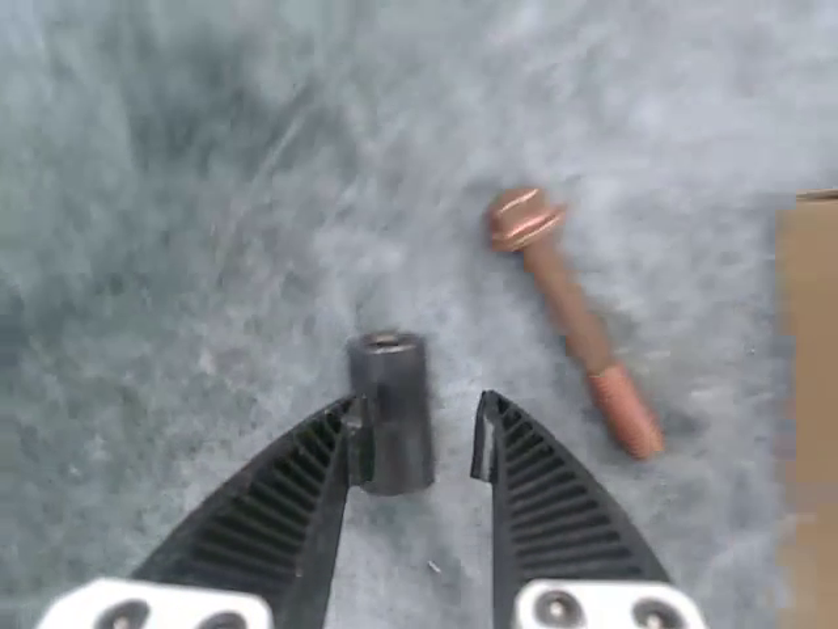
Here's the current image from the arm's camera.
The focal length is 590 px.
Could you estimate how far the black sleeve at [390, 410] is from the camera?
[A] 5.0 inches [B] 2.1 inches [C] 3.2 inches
[A] 5.0 inches

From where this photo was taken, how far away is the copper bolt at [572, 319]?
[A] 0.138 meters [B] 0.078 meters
[A] 0.138 meters

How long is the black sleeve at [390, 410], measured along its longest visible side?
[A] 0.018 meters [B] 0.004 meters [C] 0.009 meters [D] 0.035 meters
[D] 0.035 meters

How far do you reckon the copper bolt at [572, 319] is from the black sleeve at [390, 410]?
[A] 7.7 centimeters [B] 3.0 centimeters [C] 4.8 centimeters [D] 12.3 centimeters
[C] 4.8 centimeters

